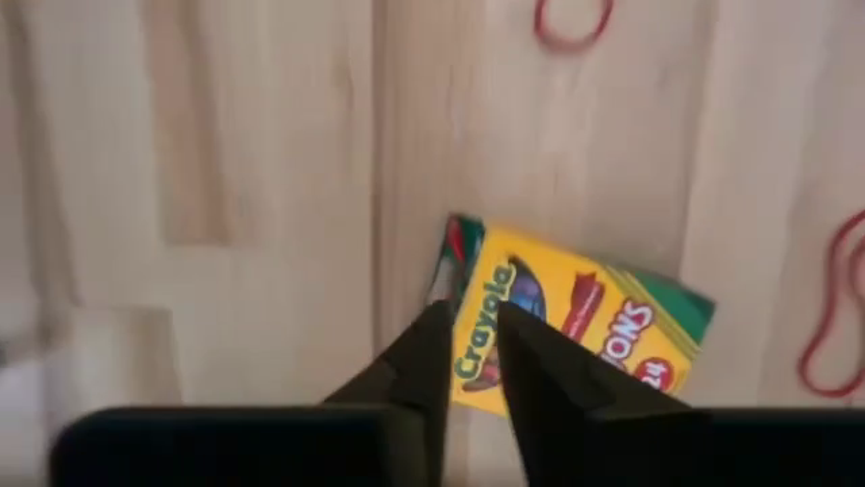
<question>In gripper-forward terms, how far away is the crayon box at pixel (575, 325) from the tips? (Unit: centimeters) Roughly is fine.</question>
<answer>5cm</answer>
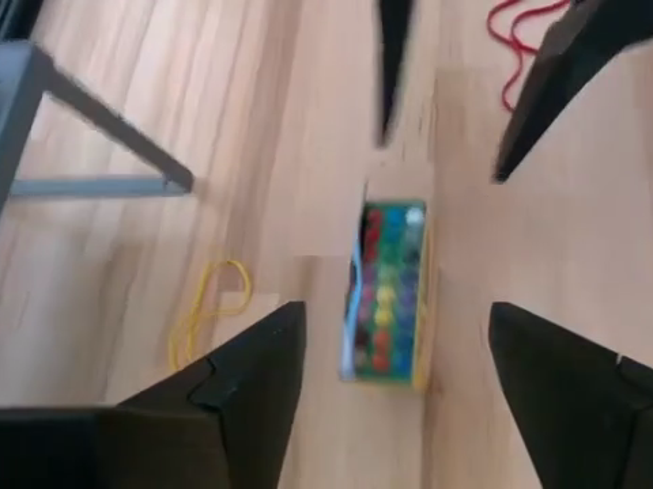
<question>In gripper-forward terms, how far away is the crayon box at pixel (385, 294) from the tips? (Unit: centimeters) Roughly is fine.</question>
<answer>5cm</answer>
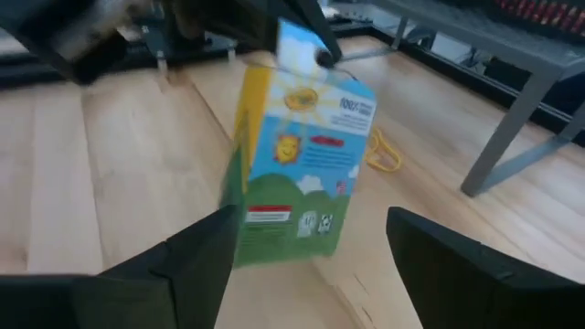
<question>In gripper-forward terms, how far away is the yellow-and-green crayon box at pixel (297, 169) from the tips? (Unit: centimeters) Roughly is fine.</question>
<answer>4cm</answer>
